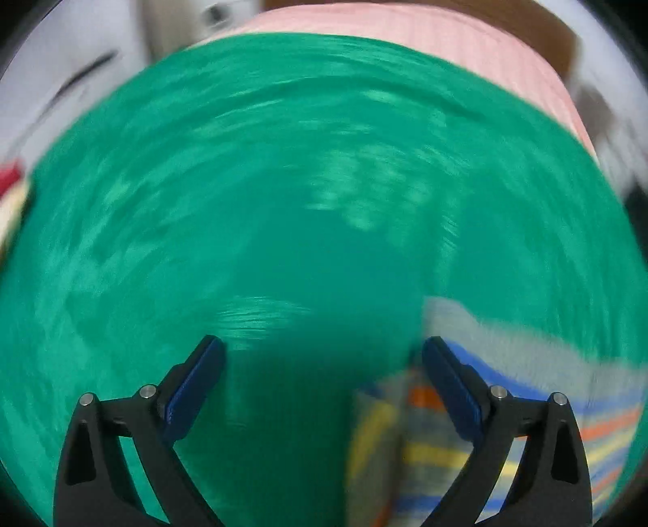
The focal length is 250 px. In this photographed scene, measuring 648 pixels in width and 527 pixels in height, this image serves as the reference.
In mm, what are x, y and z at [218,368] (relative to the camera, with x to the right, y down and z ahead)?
(-48, 46, 102)

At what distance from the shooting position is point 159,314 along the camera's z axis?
0.116 metres

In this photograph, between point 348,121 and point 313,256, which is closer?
point 313,256

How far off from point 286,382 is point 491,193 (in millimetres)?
214

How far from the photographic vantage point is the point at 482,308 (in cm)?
12.8

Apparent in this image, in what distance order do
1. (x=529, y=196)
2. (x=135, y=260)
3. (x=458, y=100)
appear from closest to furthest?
(x=135, y=260) < (x=529, y=196) < (x=458, y=100)

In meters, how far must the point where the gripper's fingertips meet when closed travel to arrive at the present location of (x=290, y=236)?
0.058

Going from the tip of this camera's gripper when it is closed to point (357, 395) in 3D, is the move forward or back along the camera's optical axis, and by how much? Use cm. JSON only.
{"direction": "back", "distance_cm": 2.5}

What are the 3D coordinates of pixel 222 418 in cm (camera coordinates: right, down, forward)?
(-4.7, 7.0, 9.6)

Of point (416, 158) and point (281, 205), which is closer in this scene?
point (281, 205)

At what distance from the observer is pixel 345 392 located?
106 mm

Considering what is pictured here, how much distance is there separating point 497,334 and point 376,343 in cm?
7.8

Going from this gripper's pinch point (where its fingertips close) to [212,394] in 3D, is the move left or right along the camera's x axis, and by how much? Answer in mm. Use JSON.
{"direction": "left", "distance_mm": 53}

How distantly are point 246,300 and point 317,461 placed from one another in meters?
0.087

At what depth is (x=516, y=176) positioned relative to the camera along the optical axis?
19.8cm

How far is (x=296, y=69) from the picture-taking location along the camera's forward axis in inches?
10.99

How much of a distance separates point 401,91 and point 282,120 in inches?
7.10

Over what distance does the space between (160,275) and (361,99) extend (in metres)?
0.260

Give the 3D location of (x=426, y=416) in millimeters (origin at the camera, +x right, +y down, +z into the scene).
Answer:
(50, 72, 100)

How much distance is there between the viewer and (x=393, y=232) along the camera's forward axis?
149 mm

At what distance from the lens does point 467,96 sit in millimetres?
297

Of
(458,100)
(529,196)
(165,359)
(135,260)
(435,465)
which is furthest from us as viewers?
(458,100)

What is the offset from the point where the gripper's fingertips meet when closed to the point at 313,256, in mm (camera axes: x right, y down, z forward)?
(-5, -42, 7)

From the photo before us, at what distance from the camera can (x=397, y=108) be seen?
23.2 centimetres

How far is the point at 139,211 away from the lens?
148mm

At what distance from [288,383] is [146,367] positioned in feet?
0.258

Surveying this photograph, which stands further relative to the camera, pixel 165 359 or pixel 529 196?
pixel 529 196
